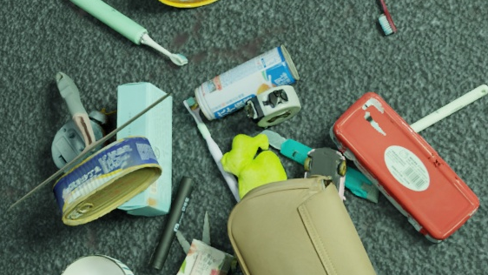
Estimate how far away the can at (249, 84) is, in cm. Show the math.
Edges: (198, 106), (293, 61)
Real size ≈ 14.1 cm
Size in pixels = √((293 − 198)² + (106 − 61)²) = 105 px
Focal length ≈ 800 px
Depth = focal length × real size ÷ size in pixels = 800 × 14.1 ÷ 105 = 107.4 cm
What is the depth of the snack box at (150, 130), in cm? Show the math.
Edges: (145, 82), (144, 216)
Real size ≈ 18.3 cm
Size in pixels = √((145 − 144)² + (216 − 82)²) = 134 px
Depth = focal length × real size ÷ size in pixels = 800 × 18.3 ÷ 134 = 109.3 cm
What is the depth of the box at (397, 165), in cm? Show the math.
Edges: (349, 107), (462, 225)
Real size ≈ 20.3 cm
Size in pixels = √((462 − 349)² + (225 − 107)²) = 163 px
Depth = focal length × real size ÷ size in pixels = 800 × 20.3 ÷ 163 = 99.6 cm
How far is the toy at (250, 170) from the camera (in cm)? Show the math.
Edges: (236, 135), (263, 185)
Real size ≈ 7.5 cm
Size in pixels = √((263 − 236)² + (185 − 135)²) = 57 px
Depth = focal length × real size ÷ size in pixels = 800 × 7.5 ÷ 57 = 105.3 cm
